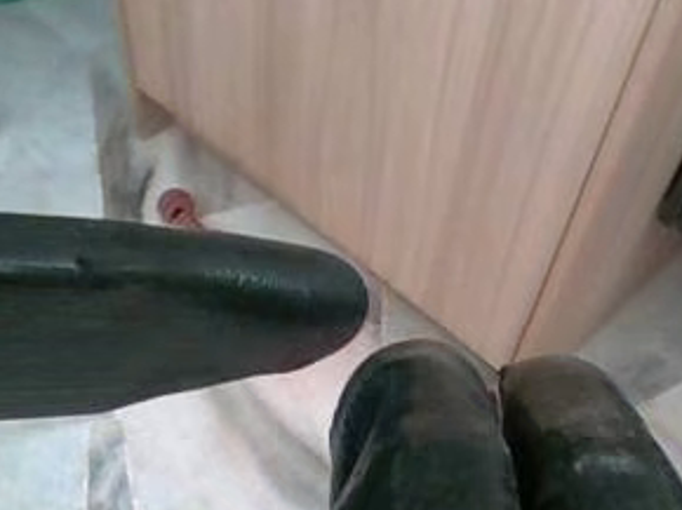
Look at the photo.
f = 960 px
Question: How much farther from the camera is pixel 405,121 than pixel 125,384, in mm? Digits only.
Answer: 544

Question: What's the length of the vector from pixel 417,294 to pixel 299,494, in mm? Digits only.
Answer: 186

Question: Compute the depth of pixel 542,391 in camera coordinates. Give it in mm. Digits only.
Answer: 80

Question: Pixel 299,494 — depth, in mm? Digits only.
Answer: 753

